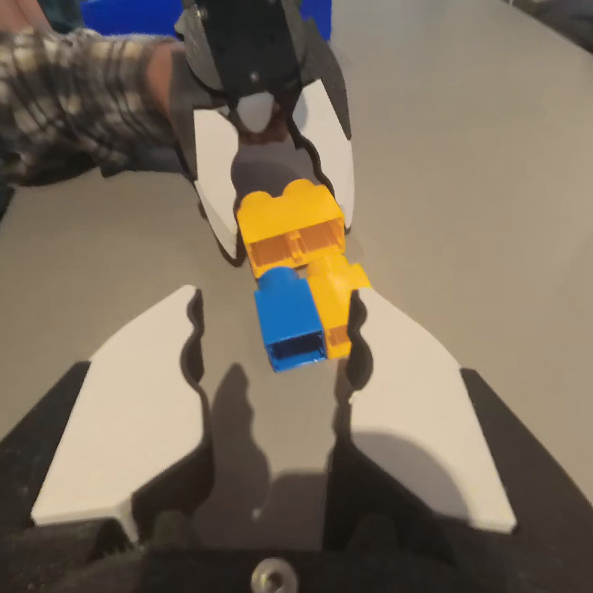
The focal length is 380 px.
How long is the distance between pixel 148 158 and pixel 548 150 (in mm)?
354

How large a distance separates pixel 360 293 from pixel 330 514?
0.362 ft

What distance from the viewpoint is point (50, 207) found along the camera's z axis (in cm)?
36.1

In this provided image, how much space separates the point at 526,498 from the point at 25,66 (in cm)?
41.9

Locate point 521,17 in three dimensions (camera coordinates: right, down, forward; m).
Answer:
(0.250, -0.310, 0.466)

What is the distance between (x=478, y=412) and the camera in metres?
0.080

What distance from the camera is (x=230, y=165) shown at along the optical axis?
9.73 inches

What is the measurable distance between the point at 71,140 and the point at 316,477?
360 mm

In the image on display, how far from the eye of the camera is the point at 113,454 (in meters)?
0.067

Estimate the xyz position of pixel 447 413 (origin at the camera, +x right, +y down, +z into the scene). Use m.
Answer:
(0.031, 0.025, 0.079)

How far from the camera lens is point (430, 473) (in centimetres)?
6.7

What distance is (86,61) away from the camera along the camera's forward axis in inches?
12.11

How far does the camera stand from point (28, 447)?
67 mm

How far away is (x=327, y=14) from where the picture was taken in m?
0.486

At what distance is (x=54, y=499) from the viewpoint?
0.058m

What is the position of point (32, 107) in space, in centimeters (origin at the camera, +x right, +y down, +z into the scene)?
(-22.6, -15.9, 32.8)
